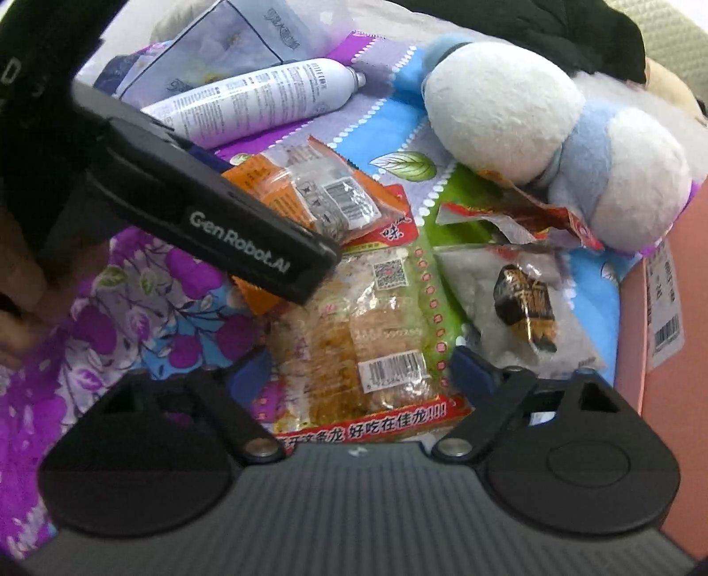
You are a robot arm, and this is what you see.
<question>Distance from camera: which is greater, pixel [573, 504] or pixel [471, 64]?</question>
<answer>pixel [471, 64]</answer>
<question>Please report the distance between the lens and pixel [581, 338]. No need to be exact. Say it as you would aloud.</question>
<answer>five inches</answer>
<question>Pixel [408, 149] — depth? No need to be exact. Say it as you would aloud.</question>
<answer>ten inches</answer>
<question>Which of pixel [635, 275] and pixel [197, 468] is at the front, depth-wise?</question>
<answer>pixel [197, 468]</answer>
<question>What is the distance between the camera and pixel [96, 321]? No need to be exact. Say it as you would aloud.</question>
<answer>five inches</answer>
<question>need distance pixel [96, 321] to pixel [408, 149]
No need to be exact. Say it as you would aloud.</question>
<answer>ten inches</answer>
